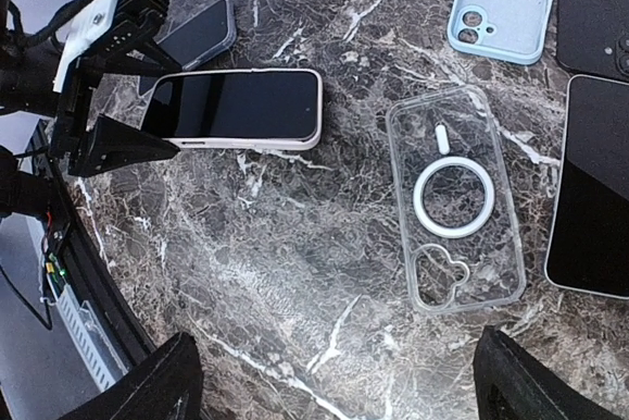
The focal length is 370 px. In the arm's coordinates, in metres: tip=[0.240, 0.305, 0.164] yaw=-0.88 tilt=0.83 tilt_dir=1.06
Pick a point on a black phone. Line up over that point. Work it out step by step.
Black phone: at (209, 33)
Spot straight below the gripper: (421, 312)
Error right in the picture ≈ -0.207 m
Error up in the picture ≈ 0.274 m
Picture right, in the arm's axes = (cos(yaw), sin(yaw)) = (cos(-0.88), sin(-0.88)) = (0.637, -0.771)
Picture up, in the arm's axes = (-sin(yaw), cos(yaw)) = (0.771, 0.637)
Move = error right * picture right + error up * picture up = -0.207 * (0.637, -0.771) + 0.274 * (0.771, 0.637) = (0.079, 0.334) m
New position = tip + move = (0.240, 0.305) + (0.079, 0.334) = (0.319, 0.639) m
Distance to move = sqrt(0.079^2 + 0.334^2) = 0.343 m
Lined up before moving (within 0.02 m)? 0.343 >= 0.02, so no
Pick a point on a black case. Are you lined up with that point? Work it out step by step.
Black case: at (600, 29)
Spot straight below the gripper: (421, 312)
Error right in the picture ≈ 0.158 m
Error up in the picture ≈ 0.188 m
Picture right, in the arm's axes = (cos(yaw), sin(yaw)) = (cos(-0.88), sin(-0.88)) = (0.637, -0.771)
Picture up, in the arm's axes = (-sin(yaw), cos(yaw)) = (0.771, 0.637)
Move = error right * picture right + error up * picture up = 0.158 * (0.637, -0.771) + 0.188 * (0.771, 0.637) = (0.246, -0.002) m
New position = tip + move = (0.240, 0.305) + (0.246, -0.002) = (0.486, 0.303) m
Distance to move = sqrt(0.246^2 + (-0.002)^2) = 0.246 m
Lined up (within 0.02 m)? 0.246 >= 0.02, so no
